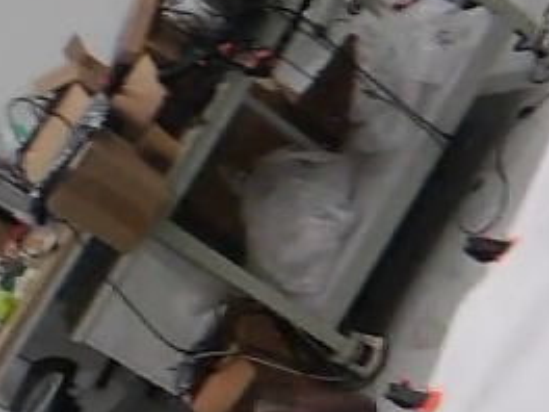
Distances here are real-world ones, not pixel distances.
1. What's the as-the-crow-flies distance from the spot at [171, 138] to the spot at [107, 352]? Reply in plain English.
That's roughly 81 cm.
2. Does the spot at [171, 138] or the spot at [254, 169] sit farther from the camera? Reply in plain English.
The farther one is the spot at [254, 169].
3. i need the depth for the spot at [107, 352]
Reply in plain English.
303 cm.
